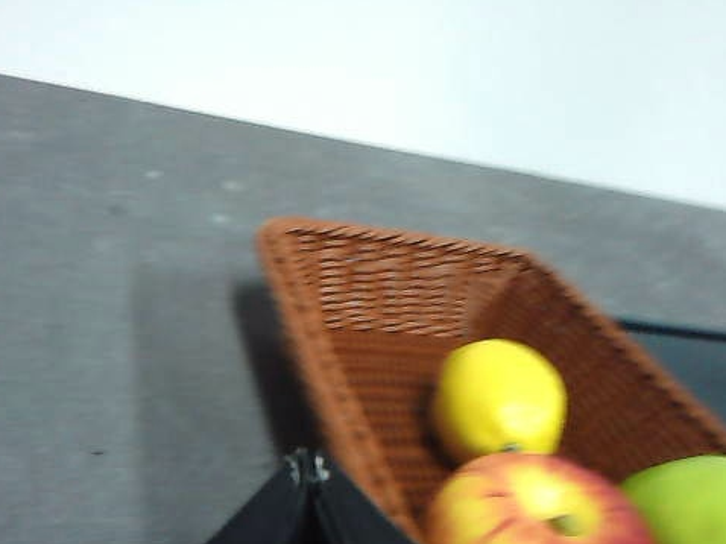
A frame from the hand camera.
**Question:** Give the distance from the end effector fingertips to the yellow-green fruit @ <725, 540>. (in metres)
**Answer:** Looks like 0.166 m.

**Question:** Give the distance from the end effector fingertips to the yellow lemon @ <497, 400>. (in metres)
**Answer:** Looks like 0.185 m.

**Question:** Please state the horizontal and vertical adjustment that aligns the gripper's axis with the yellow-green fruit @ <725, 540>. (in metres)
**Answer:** The gripper should go 0.134 m right and 0.068 m down.

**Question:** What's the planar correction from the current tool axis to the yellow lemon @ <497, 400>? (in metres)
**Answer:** The alignment correction needed for the yellow lemon @ <497, 400> in the gripper's own frame is 0.081 m right and 0.059 m down.

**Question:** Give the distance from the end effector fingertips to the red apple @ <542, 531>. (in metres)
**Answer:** Looks like 0.109 m.

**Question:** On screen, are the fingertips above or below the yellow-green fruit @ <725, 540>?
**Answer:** The fingertips appear above the yellow-green fruit @ <725, 540> in the shot.

